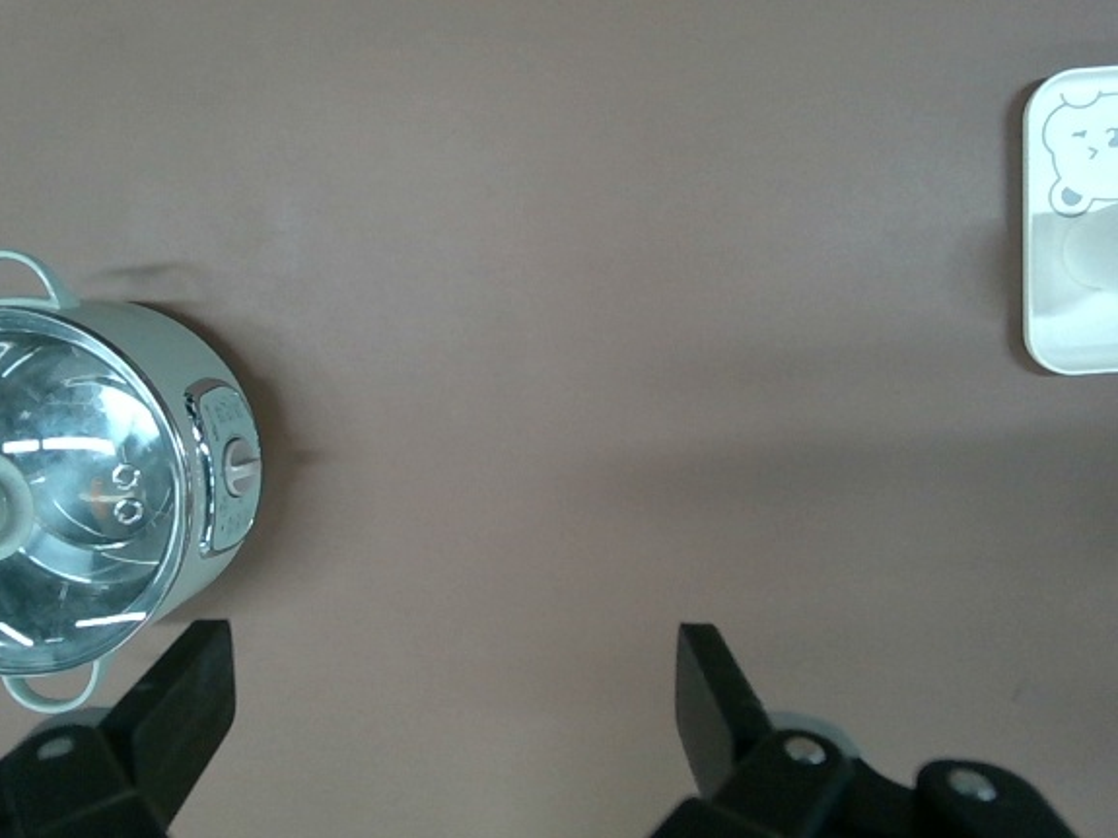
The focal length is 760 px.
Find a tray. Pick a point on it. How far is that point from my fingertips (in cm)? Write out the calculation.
Where the fingertips would meet: pixel (454, 664), depth ~ 16.4 cm
Tray: pixel (1068, 226), depth ~ 55.4 cm
Ahead = object depth - fingertip depth = 55.4 - 16.4 = 39.0 cm
Right of the fingertips ~ 43.1 cm
Down from the fingertips ~ -17.6 cm
Distance = sqrt(ahead**2 + right**2 + down**2) = sqrt(39.0**2 + 43.1**2 + (-17.6)**2) = 60.7 cm
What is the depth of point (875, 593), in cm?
58.9
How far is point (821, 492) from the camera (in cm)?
58.5
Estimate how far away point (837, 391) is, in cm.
57.8
